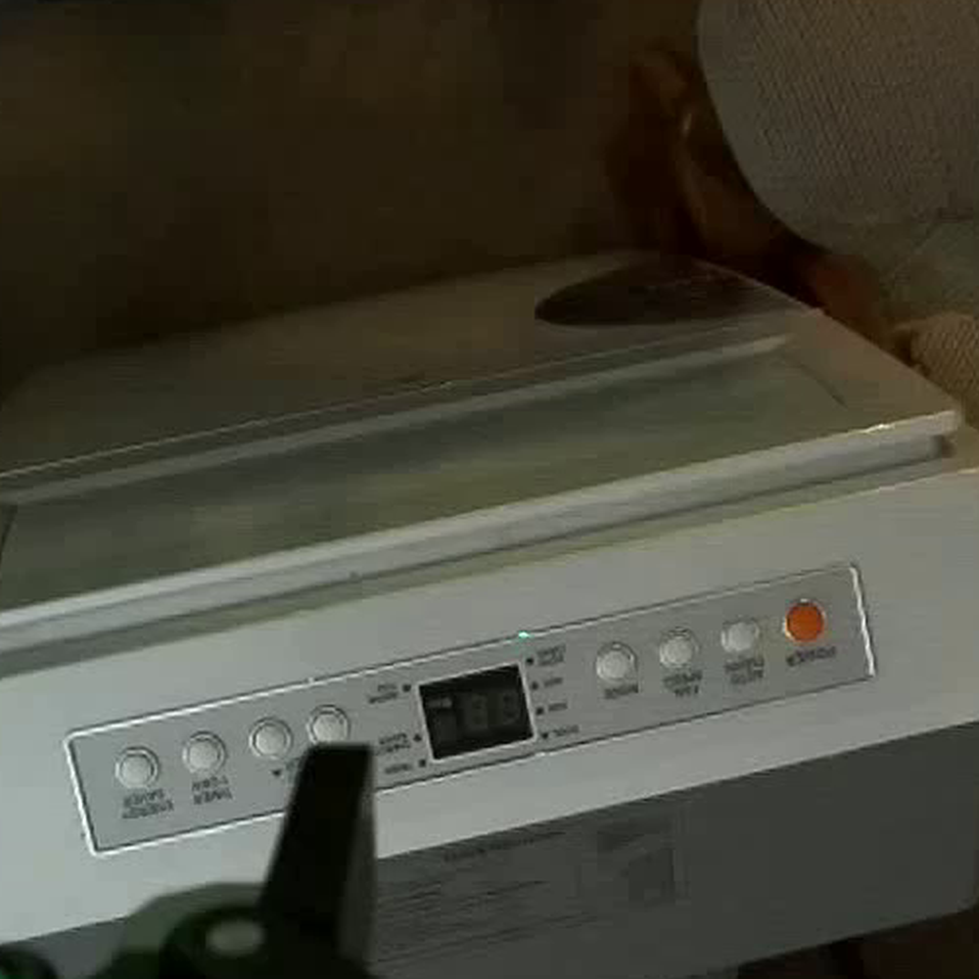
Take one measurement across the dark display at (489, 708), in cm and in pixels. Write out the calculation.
Real size ≈ 4.0 cm
Opposite edges: (426, 723), (525, 701)
Size in the image = √((525 − 426)² + (723 − 701)²) = 101 px
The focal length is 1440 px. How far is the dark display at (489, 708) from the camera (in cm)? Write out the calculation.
Depth = focal length × real size / size in the image = 1440 × 4.0 / 101 = 57.0 cm
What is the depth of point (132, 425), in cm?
75.7
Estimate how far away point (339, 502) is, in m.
0.591
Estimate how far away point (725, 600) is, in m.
0.563
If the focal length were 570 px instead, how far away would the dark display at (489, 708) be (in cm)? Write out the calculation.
Depth = focal length × real size / size in the image = 570 × 4.0 / 101 = 22.6 cm
